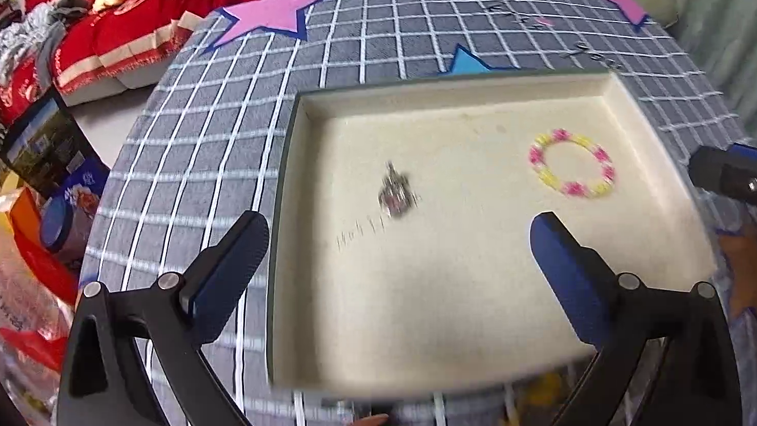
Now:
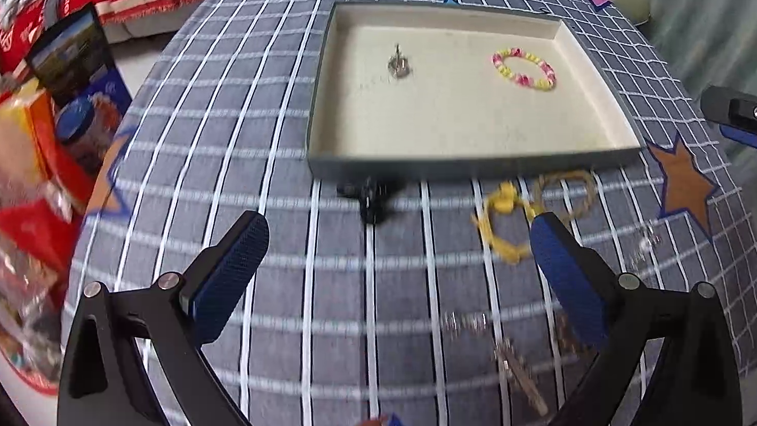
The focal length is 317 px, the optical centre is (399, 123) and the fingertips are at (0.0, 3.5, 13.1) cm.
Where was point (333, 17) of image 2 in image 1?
[299, 113]
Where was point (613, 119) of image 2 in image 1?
[685, 223]
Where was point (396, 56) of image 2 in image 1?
[390, 179]
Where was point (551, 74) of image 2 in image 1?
[608, 166]
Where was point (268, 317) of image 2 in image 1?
out of view
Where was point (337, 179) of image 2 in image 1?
[322, 391]
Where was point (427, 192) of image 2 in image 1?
[441, 396]
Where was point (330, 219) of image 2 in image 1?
out of view
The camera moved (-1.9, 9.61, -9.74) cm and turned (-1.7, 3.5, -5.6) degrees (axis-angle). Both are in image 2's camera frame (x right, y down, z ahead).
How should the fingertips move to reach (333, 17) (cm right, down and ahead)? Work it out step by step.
Match in image 1: (299, 113)
Lens distortion: too large to triangulate
Estimated depth ≈ 32.5 cm
Right of the camera ≈ -7.1 cm
Down from the camera ≈ -11.5 cm
Offset = (right, down, depth) − fingertips = (-7.1, -11.5, 32.5) − (0.0, 3.5, 13.1) = (-7.1, -15.0, 19.4) cm
Between the fingers? no
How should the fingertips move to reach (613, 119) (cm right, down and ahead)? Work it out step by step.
Match in image 1: (685, 223)
Lens distortion: too large to triangulate
Estimated depth ≈ 27.2 cm
Right of the camera ≈ 22.1 cm
Down from the camera ≈ -0.4 cm
Offset = (right, down, depth) − fingertips = (22.1, -0.4, 27.2) − (0.0, 3.5, 13.1) = (22.1, -3.9, 14.1) cm
Between the fingers? no
